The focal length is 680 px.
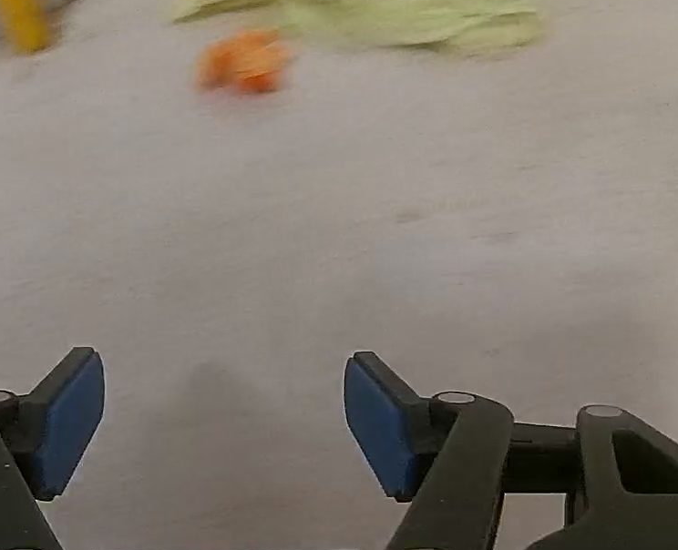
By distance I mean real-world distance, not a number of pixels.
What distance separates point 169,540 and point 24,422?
112 mm

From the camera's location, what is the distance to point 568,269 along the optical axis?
24.9cm

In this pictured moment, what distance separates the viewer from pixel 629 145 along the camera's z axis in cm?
29.1

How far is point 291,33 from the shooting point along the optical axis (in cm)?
33.5

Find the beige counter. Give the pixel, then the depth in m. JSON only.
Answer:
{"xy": [231, 212], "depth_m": 0.265}

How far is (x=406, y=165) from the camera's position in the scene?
0.281 meters

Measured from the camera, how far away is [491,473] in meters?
0.078

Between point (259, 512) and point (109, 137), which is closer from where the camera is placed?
point (259, 512)

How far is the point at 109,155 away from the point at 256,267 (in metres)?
0.093

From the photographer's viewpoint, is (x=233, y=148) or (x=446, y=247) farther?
(x=233, y=148)

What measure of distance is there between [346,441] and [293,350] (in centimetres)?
3.7

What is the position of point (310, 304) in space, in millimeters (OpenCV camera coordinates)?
(-10, 10, 239)

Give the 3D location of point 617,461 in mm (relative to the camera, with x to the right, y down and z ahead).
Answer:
(38, 25, 84)

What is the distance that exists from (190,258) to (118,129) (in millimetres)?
86

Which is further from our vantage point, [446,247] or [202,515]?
[446,247]

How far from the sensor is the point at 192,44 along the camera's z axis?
0.336 m

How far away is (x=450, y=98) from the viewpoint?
1.007 ft

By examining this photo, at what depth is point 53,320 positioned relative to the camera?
0.232 m
